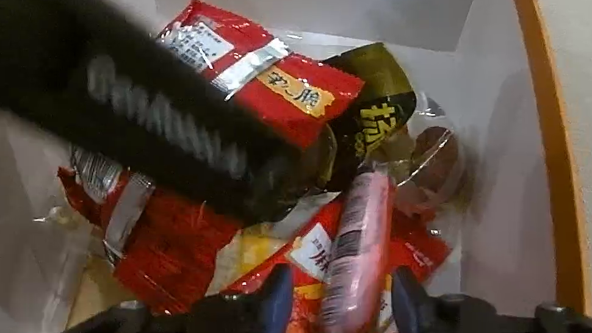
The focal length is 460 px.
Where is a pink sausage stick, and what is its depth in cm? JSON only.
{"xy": [357, 250], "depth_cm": 16.9}
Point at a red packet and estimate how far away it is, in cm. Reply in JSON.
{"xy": [265, 68], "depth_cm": 17.1}
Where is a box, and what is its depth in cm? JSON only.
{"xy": [534, 49], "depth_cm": 15.6}
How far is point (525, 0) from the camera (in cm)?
16.7
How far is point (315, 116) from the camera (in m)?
0.17
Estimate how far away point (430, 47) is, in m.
0.28
